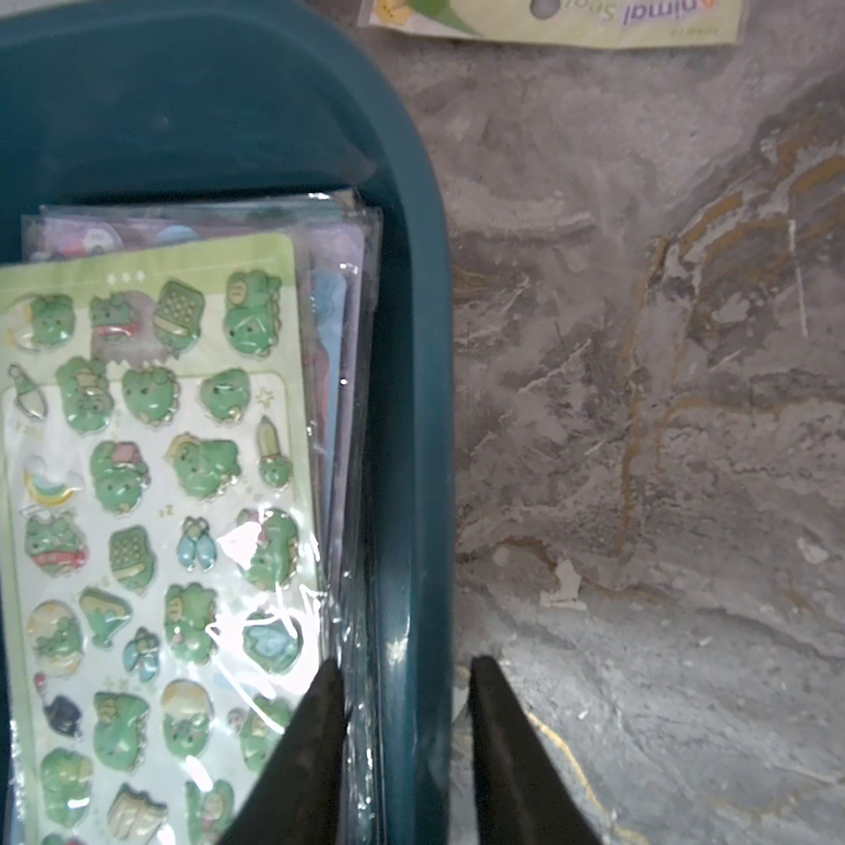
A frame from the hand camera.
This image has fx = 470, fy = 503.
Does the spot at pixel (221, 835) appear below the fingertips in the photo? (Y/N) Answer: Y
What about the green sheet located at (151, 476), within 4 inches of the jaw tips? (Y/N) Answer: Y
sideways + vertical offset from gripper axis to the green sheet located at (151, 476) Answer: left: 2.7 inches; up: 0.9 inches
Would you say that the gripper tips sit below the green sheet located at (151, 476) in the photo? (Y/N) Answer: Y
